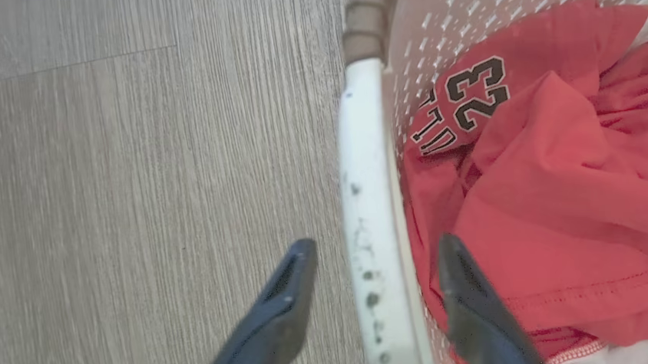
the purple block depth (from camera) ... no purple block in this image
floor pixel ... <90, 187>
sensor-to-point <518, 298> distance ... 6.0 inches
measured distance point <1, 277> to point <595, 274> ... 14.1 inches
